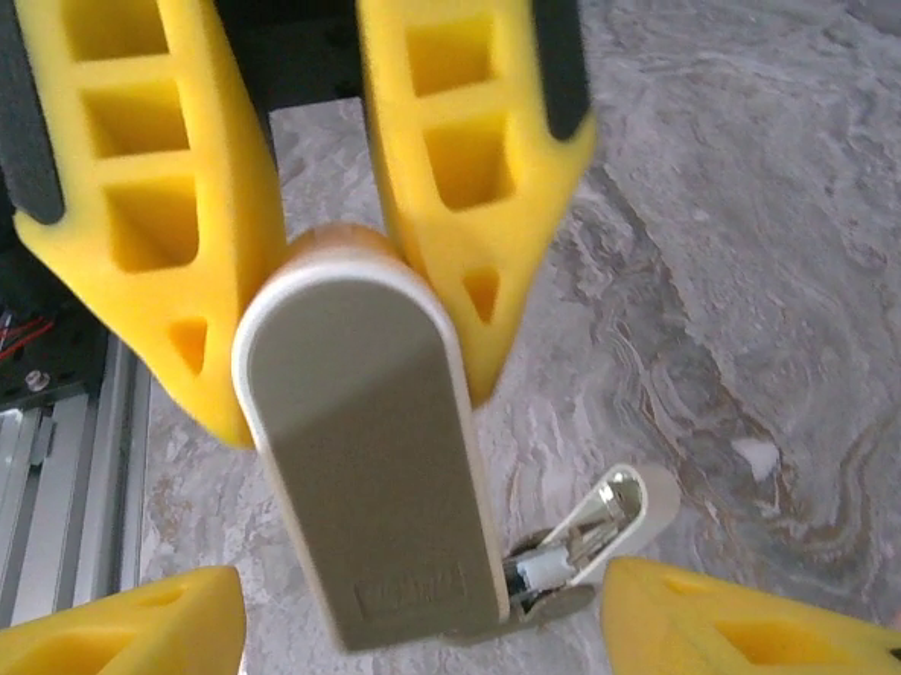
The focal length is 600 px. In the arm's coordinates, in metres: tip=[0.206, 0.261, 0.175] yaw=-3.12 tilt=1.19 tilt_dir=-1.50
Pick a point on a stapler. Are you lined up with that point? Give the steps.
Stapler: at (367, 472)
Where the gripper would land if lowered straight down: (422, 590)
Offset right in the image ~ -0.003 m
Offset up in the image ~ 0.004 m
Image right, in the arm's axes = (cos(yaw), sin(yaw)) = (cos(-3.12), sin(-3.12)) = (-1.000, -0.022)
Image up, in the arm's axes = (-sin(yaw), cos(yaw)) = (0.022, -1.000)
Move = offset right * image right + offset up * image up = -0.003 * (-1.000, -0.022) + 0.004 * (0.022, -1.000) = (0.003, -0.004) m
Target = tip + move = (0.206, 0.261) + (0.003, -0.004) = (0.209, 0.257) m
Length of the move = sqrt(0.003**2 + (-0.004)**2) = 0.005 m
Lined up (within 0.02 m)? 0.005 < 0.02, so yes
